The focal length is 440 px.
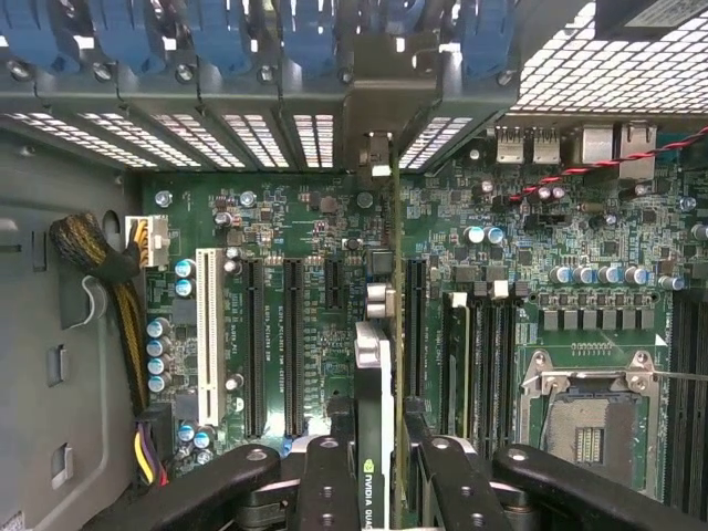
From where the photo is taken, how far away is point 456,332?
0.211 metres

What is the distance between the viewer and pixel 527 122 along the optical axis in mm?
194

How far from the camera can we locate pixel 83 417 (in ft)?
0.582

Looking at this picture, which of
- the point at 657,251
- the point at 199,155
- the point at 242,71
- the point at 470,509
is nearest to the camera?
the point at 470,509

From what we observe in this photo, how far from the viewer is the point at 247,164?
0.648ft

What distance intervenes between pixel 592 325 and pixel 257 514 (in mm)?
195

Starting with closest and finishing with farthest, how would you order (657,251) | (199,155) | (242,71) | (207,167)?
(242,71), (199,155), (207,167), (657,251)

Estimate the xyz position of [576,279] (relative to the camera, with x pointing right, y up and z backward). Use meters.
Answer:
(0.116, -0.004, -0.223)

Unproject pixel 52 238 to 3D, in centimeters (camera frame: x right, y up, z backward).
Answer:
(-10.4, 1.1, -14.9)

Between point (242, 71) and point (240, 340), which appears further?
point (240, 340)

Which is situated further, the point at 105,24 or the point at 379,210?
the point at 379,210

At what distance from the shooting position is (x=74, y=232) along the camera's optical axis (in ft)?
0.490

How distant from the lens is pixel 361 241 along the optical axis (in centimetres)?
22.1

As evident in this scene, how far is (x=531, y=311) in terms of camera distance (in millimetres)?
227

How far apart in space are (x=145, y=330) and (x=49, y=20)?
152 mm

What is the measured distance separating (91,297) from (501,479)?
160mm

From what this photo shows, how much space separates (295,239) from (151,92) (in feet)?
0.383

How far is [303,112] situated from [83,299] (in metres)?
0.118

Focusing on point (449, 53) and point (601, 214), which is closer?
point (449, 53)

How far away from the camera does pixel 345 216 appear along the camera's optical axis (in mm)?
221

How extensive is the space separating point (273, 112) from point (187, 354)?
14.4 cm

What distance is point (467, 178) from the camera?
0.222 meters

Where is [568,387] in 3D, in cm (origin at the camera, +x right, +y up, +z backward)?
(11.3, -6.2, -22.8)
